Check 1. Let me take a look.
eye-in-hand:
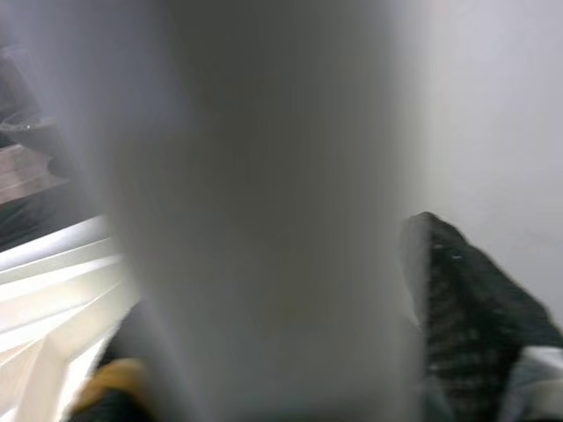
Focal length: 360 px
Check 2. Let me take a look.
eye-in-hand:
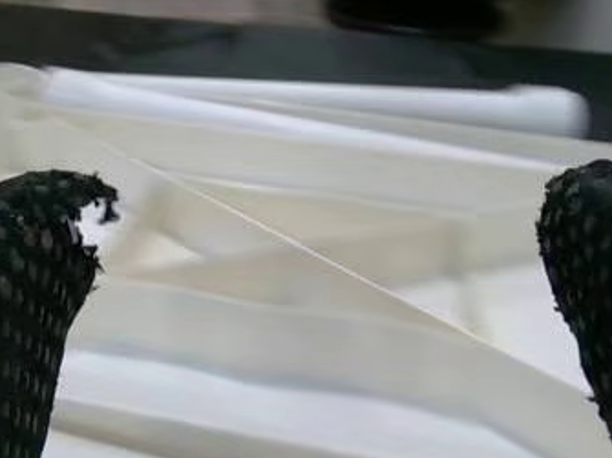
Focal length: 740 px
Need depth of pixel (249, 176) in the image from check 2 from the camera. 45.2 cm or so.
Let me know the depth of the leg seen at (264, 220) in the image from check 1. It's 5.8 cm away.
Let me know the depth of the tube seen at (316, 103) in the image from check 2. The camera is 53.2 cm from the tube seen at (316, 103) in the image from check 2.
